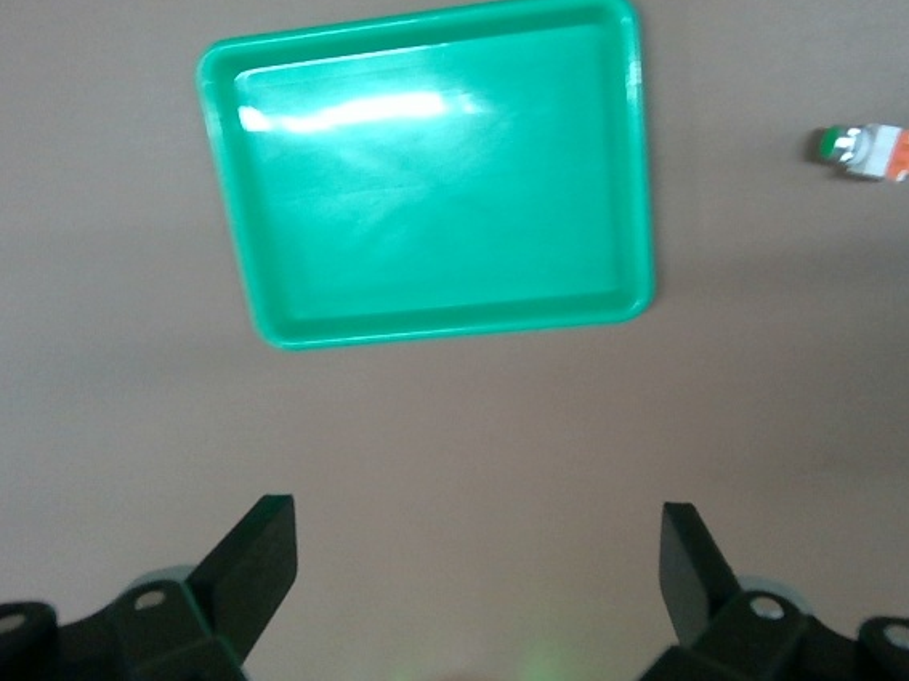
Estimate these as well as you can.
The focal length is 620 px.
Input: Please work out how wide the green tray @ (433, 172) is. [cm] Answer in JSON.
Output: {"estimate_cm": 33.7}
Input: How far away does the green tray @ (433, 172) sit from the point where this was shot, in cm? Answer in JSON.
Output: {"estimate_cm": 50.7}
